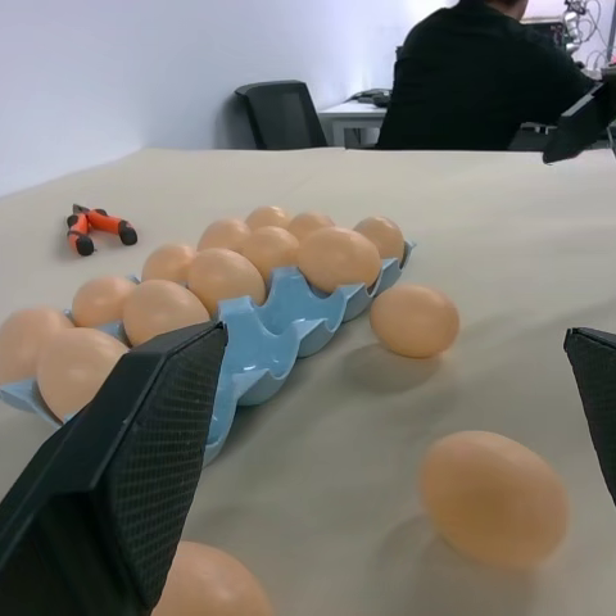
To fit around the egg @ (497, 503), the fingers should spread 4.9 cm.
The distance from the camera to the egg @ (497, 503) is 15.4 cm.
